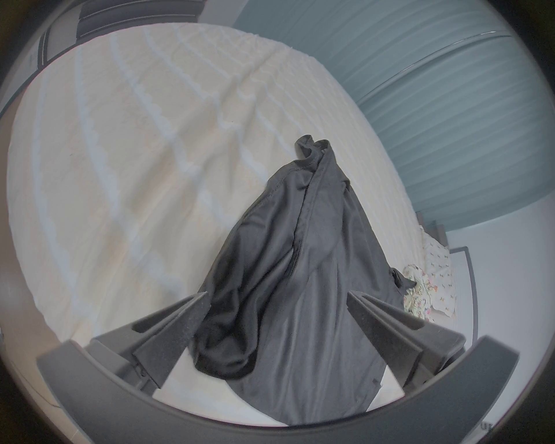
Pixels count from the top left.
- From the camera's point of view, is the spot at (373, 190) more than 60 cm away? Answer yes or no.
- no
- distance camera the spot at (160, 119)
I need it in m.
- 0.118 m
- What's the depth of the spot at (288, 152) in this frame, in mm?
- 220 mm
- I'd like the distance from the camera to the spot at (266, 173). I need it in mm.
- 185 mm
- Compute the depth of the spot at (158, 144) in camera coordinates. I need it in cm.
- 11.4 cm
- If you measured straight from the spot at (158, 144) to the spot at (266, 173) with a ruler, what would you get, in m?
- 0.127 m
